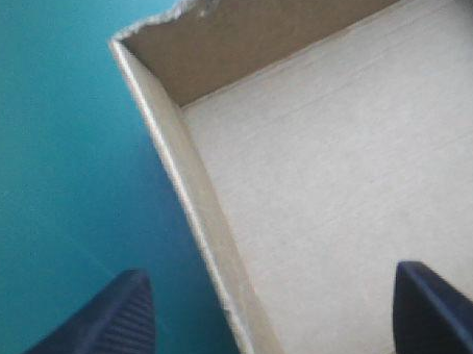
Input: Fingertips: closer than 9 centimetres to the box located at (x=358, y=108)? (Y/N)
Output: N
